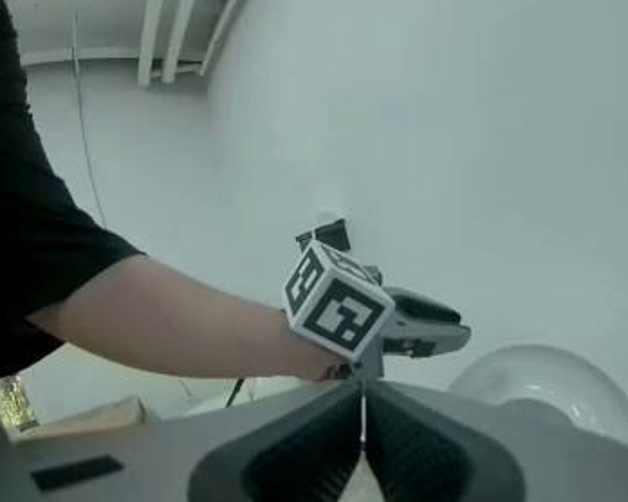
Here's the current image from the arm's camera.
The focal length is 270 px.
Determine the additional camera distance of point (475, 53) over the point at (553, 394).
roughly 8.6 inches
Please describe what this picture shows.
The picture shows a person's arm in a black sleeve reaching toward a grey hand-held device bearing a cube with black and white markers, with the dark-padded jaws of a gripper in the foreground, a clear rounded object at the lower right and pale walls behind.
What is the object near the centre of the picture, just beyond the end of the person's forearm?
It is a white cube with black square marker patterns on its faces.
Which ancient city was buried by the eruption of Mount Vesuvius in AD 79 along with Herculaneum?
Pompeii
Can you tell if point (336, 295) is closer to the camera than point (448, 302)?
yes
